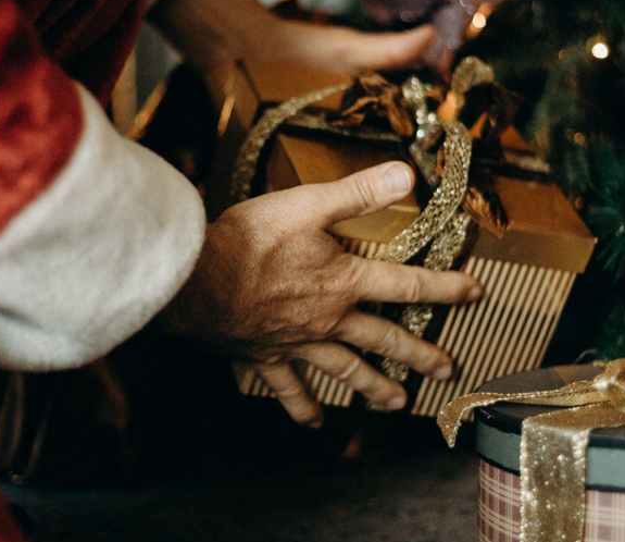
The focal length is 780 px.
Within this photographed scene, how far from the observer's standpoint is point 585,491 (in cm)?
44

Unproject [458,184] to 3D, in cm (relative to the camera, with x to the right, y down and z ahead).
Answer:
(12, -7, 63)

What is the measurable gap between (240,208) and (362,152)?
0.14 m

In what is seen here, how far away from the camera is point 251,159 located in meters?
0.68

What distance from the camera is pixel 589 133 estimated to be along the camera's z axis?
89cm

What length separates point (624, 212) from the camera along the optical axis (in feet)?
2.19

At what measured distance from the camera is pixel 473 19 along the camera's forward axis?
3.39 ft

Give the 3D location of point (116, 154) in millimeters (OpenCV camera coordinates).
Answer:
(-103, -62, 413)

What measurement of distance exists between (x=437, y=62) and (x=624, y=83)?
290 mm

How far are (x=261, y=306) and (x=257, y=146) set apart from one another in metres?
0.15

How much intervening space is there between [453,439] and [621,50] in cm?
53

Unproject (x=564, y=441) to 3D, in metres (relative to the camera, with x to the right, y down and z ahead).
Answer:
(0.14, 0.09, 0.44)

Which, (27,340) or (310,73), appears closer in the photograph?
(27,340)

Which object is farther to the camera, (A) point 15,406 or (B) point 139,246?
(A) point 15,406

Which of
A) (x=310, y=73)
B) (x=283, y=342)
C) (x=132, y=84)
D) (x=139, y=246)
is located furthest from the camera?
(x=132, y=84)

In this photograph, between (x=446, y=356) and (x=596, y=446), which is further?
(x=446, y=356)

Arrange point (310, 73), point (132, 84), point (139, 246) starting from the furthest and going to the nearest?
point (132, 84) > point (310, 73) > point (139, 246)

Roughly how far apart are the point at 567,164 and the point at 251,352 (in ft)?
1.30

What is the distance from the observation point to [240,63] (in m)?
0.77

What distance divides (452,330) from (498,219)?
11cm

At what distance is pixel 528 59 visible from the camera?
981 millimetres

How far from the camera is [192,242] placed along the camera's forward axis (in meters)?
0.45

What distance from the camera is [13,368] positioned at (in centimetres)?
45
